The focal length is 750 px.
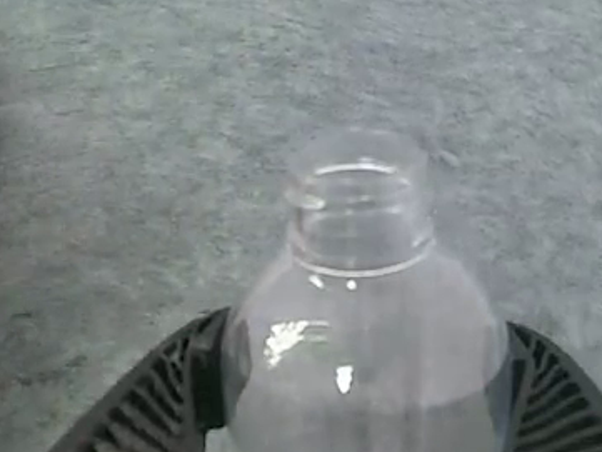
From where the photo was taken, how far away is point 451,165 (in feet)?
1.13

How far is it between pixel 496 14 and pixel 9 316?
292 mm

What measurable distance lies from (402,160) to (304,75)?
0.229 feet

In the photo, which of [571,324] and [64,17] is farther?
[64,17]

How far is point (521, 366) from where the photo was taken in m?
0.11

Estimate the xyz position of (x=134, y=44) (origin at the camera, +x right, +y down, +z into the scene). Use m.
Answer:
(-0.081, -0.089, 0.374)

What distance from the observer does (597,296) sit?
31.1 cm

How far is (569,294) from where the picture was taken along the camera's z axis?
310 millimetres

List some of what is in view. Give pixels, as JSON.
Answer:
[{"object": "open-necked bottle", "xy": [357, 232]}]

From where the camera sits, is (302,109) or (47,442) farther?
(302,109)

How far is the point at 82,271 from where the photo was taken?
0.30 meters

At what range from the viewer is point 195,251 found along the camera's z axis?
1.012 feet

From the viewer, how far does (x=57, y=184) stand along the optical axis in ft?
1.06

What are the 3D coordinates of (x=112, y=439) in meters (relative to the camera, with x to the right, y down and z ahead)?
(-0.023, 0.027, 0.099)

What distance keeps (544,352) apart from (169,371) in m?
0.06

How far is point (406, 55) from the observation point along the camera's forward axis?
0.39m

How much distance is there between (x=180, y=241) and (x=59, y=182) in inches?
2.29

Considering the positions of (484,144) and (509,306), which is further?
(484,144)
